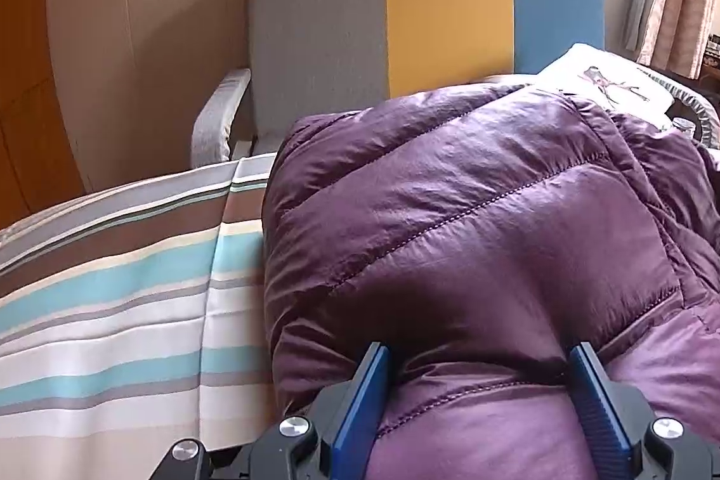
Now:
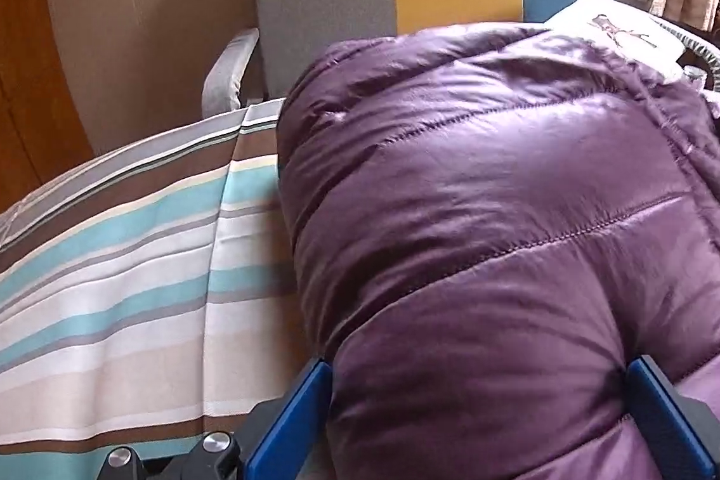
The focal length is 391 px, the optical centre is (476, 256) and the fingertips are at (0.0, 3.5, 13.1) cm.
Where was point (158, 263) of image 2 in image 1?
[146, 331]
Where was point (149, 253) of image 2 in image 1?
[136, 319]
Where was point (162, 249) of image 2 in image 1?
[150, 316]
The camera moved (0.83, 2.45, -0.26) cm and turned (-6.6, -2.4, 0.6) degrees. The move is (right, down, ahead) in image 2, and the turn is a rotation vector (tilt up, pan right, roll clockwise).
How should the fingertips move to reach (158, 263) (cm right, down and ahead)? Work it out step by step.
Same point in image 1: (146, 331)
Lens distortion: too large to triangulate
Depth ≈ 20.2 cm
Right of the camera ≈ -21.8 cm
Down from the camera ≈ 0.5 cm
From the fingertips = (right, down, depth) - fingertips = (-21.8, 0.5, 20.2) - (0.0, 3.5, 13.1) = (-21.8, -3.0, 7.1) cm
If I closed now, would that point be between the fingertips? no
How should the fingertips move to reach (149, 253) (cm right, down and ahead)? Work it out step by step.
Same point in image 1: (136, 319)
Lens distortion: too large to triangulate
Depth ≈ 20.7 cm
Right of the camera ≈ -23.5 cm
Down from the camera ≈ -0.2 cm
From the fingertips = (right, down, depth) - fingertips = (-23.5, -0.2, 20.7) - (0.0, 3.5, 13.1) = (-23.5, -3.7, 7.6) cm
If I closed now, would that point be between the fingertips? no
